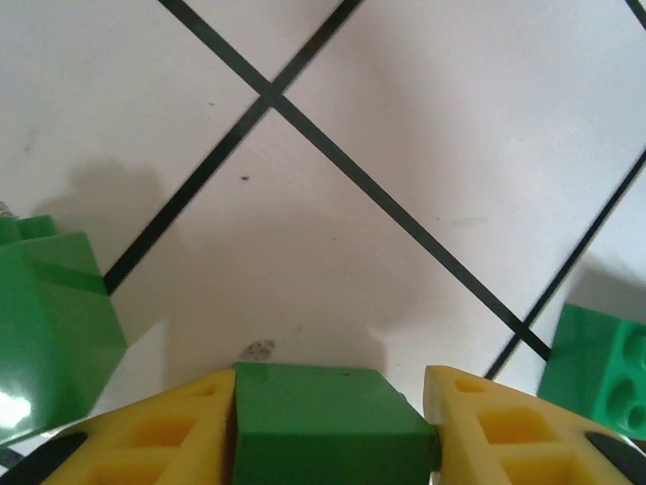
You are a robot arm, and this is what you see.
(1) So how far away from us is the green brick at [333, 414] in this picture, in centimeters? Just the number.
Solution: 7.7
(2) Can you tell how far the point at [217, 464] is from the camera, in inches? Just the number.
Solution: 2.8
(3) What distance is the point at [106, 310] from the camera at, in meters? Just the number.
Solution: 0.085
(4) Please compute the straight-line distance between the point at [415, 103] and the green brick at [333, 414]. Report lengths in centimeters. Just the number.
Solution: 7.9
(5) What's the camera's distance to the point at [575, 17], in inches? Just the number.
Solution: 4.6
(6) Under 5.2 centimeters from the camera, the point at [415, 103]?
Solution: No.
